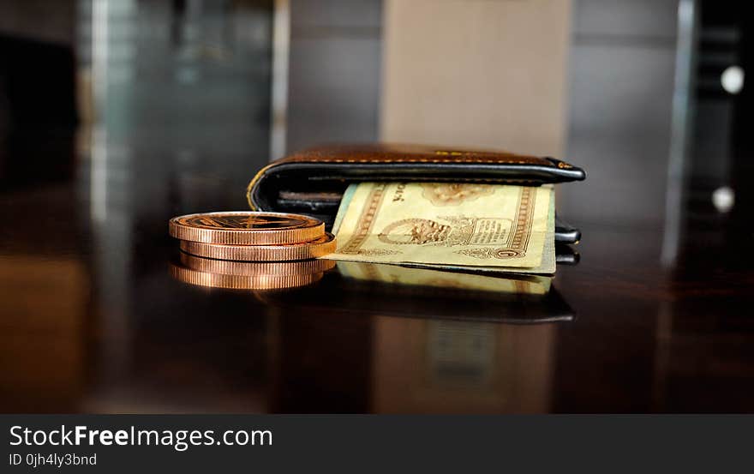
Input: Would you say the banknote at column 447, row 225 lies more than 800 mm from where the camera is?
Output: No.
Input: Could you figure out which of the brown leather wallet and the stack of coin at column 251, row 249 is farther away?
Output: That's the brown leather wallet.
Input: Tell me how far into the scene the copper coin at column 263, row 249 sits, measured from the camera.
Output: The depth is 299 mm.
